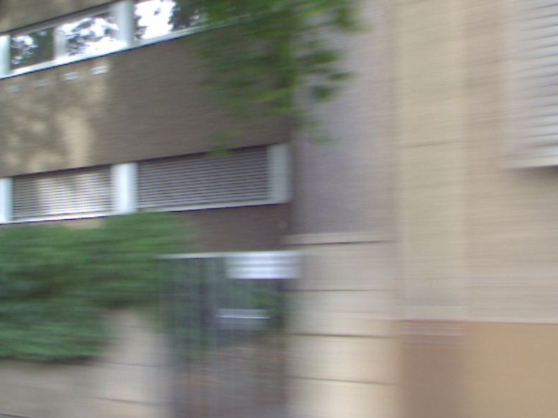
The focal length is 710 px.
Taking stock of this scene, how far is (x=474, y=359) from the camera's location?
453 centimetres

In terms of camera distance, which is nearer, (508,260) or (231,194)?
(508,260)

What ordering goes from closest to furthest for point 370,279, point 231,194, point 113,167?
1. point 370,279
2. point 231,194
3. point 113,167

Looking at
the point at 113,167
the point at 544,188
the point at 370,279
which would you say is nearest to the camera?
the point at 544,188

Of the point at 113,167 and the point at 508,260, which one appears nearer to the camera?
the point at 508,260

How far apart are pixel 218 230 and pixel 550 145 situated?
11.4 m

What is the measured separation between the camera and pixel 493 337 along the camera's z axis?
4.52 metres

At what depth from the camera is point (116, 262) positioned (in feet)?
18.8

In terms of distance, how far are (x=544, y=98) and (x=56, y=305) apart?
4.41m

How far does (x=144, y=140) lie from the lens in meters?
16.6

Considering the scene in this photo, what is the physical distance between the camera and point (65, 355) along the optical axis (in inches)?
236

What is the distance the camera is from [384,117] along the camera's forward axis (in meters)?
4.95

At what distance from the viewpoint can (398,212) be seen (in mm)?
4840

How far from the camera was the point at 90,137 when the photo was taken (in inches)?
685

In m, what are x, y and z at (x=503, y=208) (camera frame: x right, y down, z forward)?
(1.39, 0.01, 4.55)

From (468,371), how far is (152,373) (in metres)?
2.63

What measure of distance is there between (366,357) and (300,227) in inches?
388

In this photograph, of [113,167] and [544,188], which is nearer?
[544,188]

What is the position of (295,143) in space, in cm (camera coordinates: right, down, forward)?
(31, -128, 1479)

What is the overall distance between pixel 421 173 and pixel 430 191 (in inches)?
7.5

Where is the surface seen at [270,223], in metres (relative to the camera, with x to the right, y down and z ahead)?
(-0.21, 0.31, 14.91)

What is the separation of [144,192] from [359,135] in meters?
5.43

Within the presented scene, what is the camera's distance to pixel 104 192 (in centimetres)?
1731
